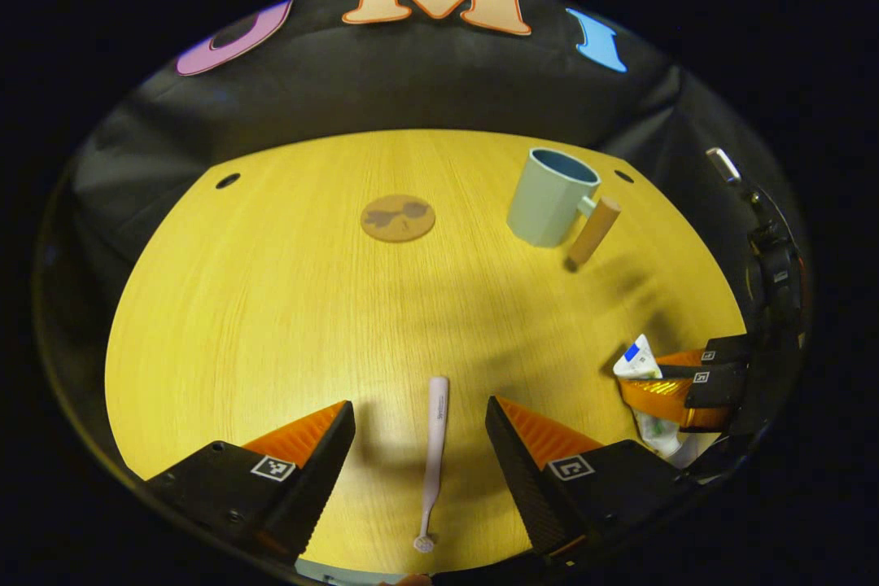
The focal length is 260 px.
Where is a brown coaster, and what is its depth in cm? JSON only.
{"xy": [398, 218], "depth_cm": 27.6}
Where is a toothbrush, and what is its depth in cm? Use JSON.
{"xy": [438, 383], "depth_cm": 17.9}
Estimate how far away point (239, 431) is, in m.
0.146
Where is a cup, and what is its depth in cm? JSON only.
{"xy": [557, 184], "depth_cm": 19.3}
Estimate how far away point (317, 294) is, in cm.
22.1
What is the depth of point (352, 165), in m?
0.350
